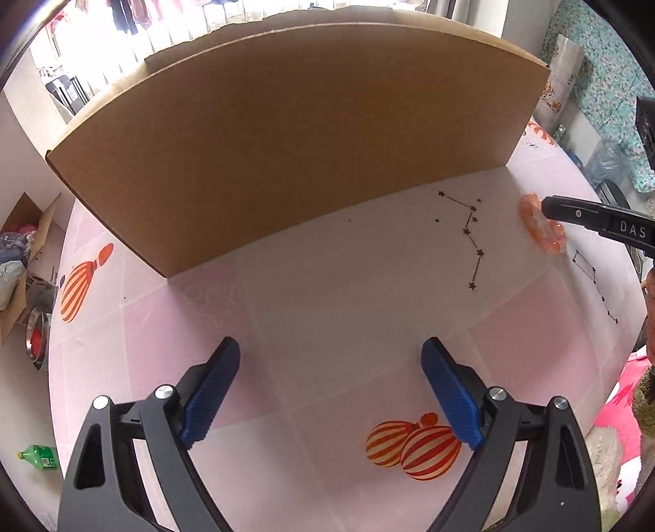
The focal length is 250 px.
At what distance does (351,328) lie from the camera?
122 millimetres

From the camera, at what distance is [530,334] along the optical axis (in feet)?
0.365

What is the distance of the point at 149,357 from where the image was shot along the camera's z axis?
0.387 ft

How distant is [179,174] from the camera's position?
84mm

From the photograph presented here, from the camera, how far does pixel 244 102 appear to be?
70 mm

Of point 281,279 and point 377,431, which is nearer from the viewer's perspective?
point 377,431

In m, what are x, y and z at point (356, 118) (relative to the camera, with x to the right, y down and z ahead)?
(0.012, -0.068, 0.094)

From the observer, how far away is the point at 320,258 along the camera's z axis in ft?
0.460

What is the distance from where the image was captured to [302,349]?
11.9 centimetres

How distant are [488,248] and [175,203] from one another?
0.178 metres

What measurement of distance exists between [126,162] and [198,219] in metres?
0.049

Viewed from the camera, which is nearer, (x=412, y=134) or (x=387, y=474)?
(x=387, y=474)

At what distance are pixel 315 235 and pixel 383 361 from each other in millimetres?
80

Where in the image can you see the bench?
[328, 294]

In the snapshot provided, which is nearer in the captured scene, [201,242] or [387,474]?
[387,474]

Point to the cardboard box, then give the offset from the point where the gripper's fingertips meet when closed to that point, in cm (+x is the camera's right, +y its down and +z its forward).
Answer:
(295, 135), offset (-1.3, -9.3, -3.9)

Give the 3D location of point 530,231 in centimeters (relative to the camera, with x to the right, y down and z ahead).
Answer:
(15.2, -3.4, 14.2)

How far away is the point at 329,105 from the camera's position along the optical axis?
0.275 ft

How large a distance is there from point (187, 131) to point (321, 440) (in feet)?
0.460
